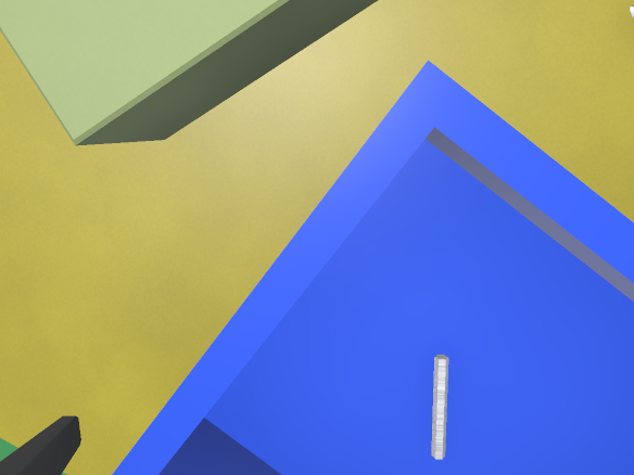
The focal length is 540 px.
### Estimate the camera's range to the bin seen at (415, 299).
157 mm

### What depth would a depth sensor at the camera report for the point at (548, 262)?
151 mm

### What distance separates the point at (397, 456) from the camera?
168 mm

